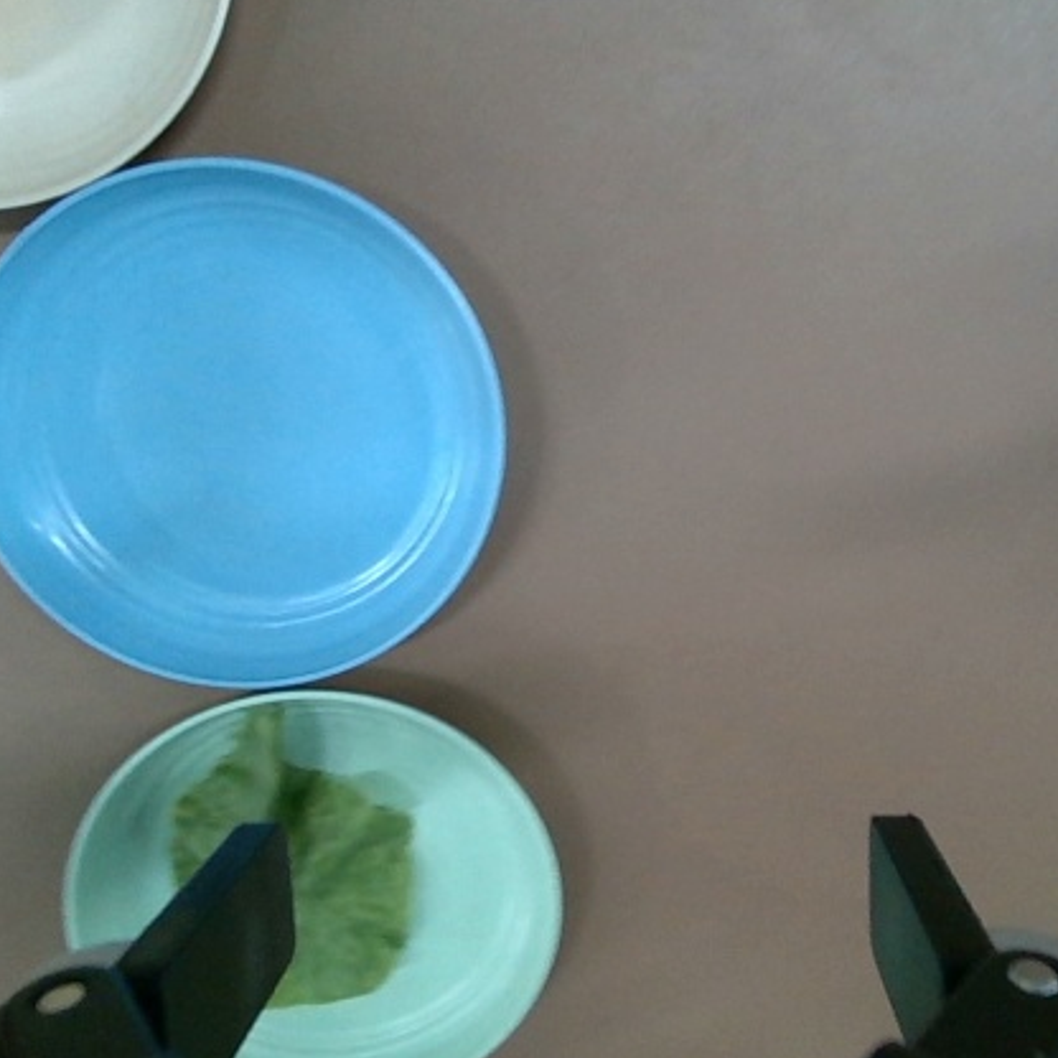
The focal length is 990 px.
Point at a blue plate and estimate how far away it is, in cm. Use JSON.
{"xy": [230, 413], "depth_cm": 38.0}
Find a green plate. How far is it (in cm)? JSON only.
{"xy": [474, 967], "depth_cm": 42.9}
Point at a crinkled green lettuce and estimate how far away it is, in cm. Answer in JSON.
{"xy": [349, 840], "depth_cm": 41.2}
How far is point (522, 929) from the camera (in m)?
0.423
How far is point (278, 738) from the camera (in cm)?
39.0
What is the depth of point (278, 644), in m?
0.389
